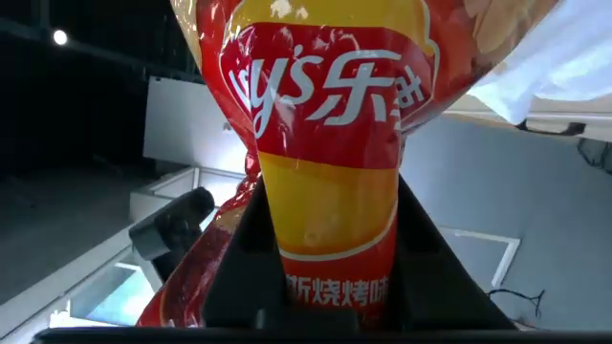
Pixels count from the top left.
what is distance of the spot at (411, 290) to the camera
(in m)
0.07
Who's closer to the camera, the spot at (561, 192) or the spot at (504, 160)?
spot at (561, 192)
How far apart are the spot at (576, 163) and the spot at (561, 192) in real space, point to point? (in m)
0.14
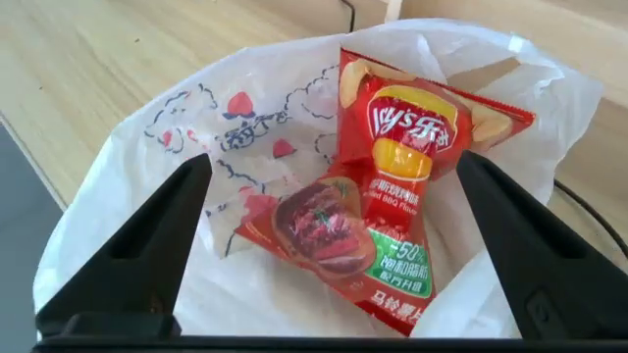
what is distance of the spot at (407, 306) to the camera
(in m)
0.20
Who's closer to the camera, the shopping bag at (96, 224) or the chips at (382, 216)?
shopping bag
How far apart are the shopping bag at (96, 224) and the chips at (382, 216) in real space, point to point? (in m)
0.16
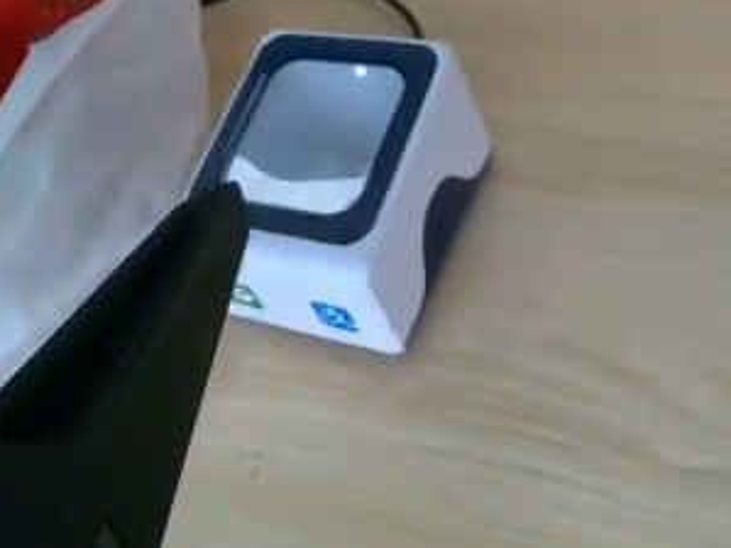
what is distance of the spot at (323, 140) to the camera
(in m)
0.31
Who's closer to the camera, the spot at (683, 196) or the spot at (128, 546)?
spot at (128, 546)
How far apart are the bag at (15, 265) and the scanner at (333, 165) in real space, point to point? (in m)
0.13
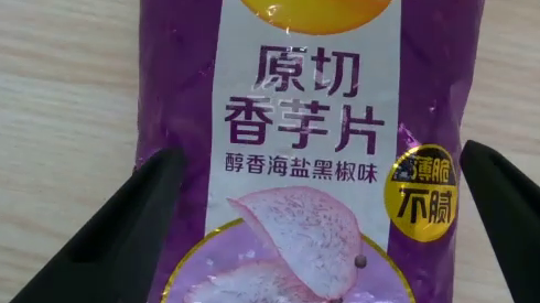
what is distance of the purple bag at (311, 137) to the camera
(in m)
0.13
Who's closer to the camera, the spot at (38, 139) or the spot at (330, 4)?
spot at (330, 4)
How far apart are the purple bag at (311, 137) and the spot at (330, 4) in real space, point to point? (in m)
0.05
